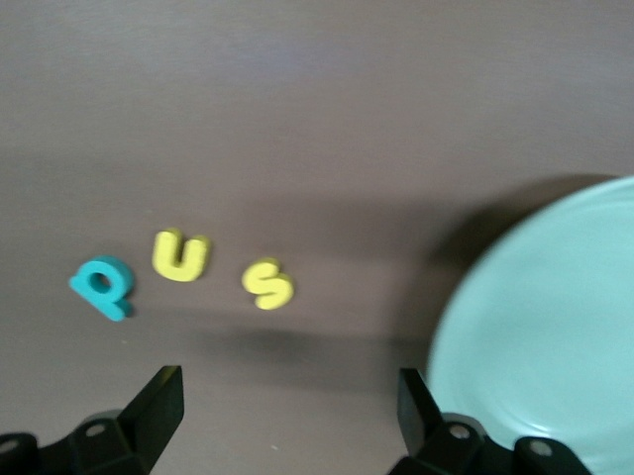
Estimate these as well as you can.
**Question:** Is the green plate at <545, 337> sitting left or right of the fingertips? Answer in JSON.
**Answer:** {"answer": "right"}

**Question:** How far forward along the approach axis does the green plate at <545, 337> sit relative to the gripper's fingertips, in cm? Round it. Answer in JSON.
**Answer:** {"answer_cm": 4}

